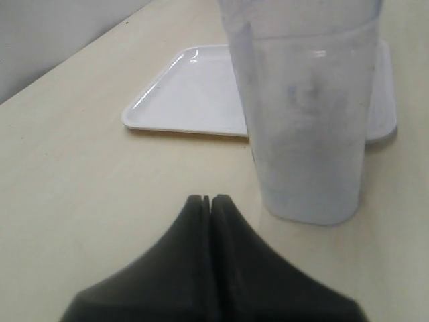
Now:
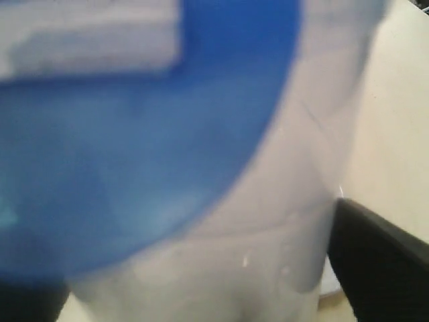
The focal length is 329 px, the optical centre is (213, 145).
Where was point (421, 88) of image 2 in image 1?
out of view
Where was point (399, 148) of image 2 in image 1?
out of view
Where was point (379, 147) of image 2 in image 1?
out of view
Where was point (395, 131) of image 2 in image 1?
out of view
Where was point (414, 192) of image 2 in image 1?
out of view
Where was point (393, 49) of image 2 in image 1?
out of view
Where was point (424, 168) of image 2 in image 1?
out of view
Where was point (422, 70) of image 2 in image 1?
out of view
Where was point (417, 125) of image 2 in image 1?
out of view
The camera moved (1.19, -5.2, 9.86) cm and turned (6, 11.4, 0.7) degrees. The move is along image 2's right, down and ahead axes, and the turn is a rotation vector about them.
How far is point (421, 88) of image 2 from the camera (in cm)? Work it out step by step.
Match in image 1: out of view, so can't triangulate
Depth: about 35.7 cm
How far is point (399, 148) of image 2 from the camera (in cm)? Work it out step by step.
Match in image 1: out of view, so can't triangulate
Depth: about 27.4 cm
